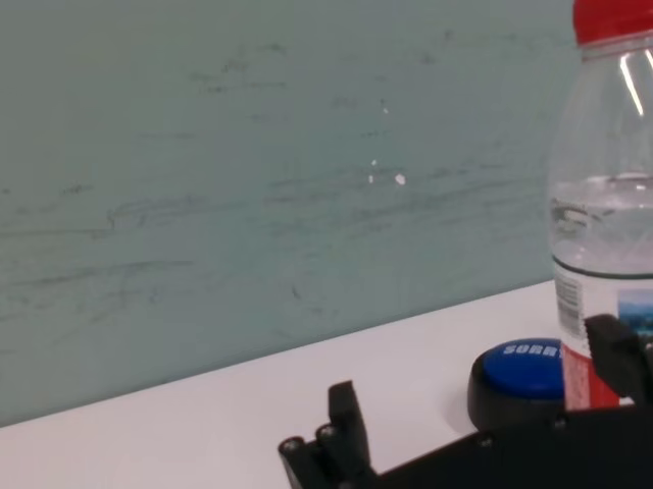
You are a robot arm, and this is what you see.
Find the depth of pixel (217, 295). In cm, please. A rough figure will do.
Pixel (217, 295) sits about 49 cm away.
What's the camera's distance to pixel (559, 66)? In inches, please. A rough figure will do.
It's about 21 in away.
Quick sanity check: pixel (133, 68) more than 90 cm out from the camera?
No
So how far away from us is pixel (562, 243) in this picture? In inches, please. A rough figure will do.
9 in from the camera.
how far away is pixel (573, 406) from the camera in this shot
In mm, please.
About 257 mm from the camera.
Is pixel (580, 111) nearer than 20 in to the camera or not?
Yes
